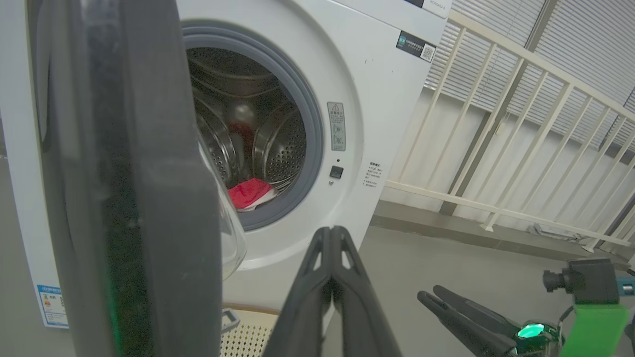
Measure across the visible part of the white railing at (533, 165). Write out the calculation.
Physical size ≈ 84.1 cm
Endpoints: (511, 216), (573, 76)
Size in the image = √((573 - 511)² + (216 - 76)²) = 153 px
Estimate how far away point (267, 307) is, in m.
0.562
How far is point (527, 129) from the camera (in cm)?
146.5
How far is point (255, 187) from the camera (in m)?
0.531
